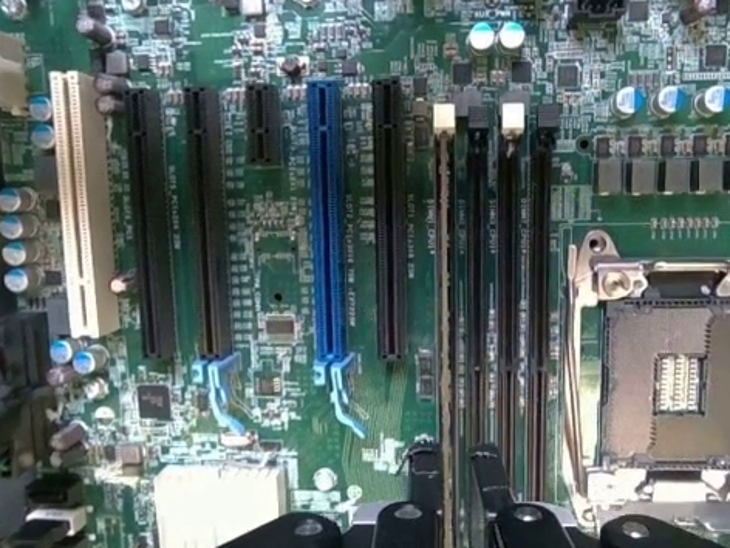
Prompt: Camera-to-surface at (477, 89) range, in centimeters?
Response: 19.3 cm

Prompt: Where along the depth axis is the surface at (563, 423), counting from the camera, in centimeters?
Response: 20.1 cm

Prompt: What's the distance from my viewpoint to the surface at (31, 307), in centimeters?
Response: 22.3 cm

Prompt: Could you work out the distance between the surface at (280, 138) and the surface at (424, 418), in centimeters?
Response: 10.6 cm

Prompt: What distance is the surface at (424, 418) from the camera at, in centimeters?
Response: 20.9 cm

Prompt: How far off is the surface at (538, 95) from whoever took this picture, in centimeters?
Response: 19.3 cm

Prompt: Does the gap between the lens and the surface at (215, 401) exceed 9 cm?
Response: yep

